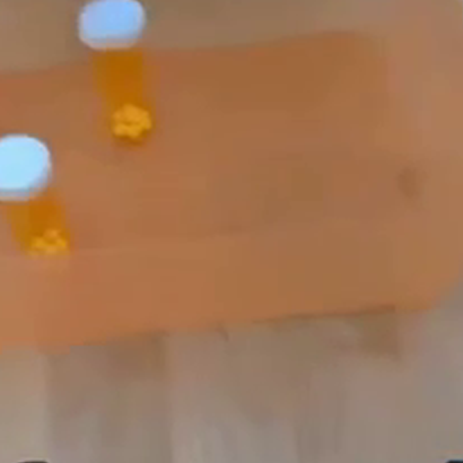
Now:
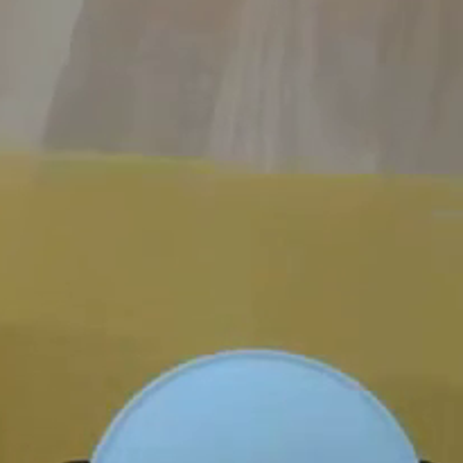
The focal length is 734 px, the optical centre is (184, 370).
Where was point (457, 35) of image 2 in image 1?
out of view
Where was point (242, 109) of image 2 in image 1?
out of view
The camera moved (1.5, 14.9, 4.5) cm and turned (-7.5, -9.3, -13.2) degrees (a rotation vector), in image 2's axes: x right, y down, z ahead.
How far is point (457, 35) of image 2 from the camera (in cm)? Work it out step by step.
Same point in image 1: out of view, so can't triangulate
Estimated depth ~ 20.1 cm
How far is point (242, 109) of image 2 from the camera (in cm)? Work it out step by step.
Same point in image 1: out of view, so can't triangulate
Estimated depth ~ 20.2 cm
